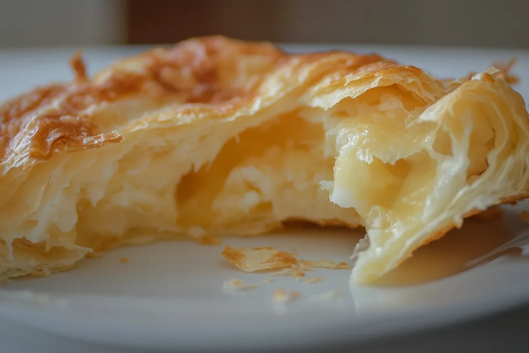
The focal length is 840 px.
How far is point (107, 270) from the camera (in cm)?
16.2
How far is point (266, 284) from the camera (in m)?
0.154
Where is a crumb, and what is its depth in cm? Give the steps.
Pixel: (274, 261)
Edges: (221, 255), (351, 267)
Apparent size = √((351 − 221)² + (267 − 255)²) = 131 px
Actual size ≈ 2.5 cm
Depth = focal length × actual size ÷ apparent size = 840 × 2.5 ÷ 131 = 16.0 cm
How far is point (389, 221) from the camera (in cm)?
15.2
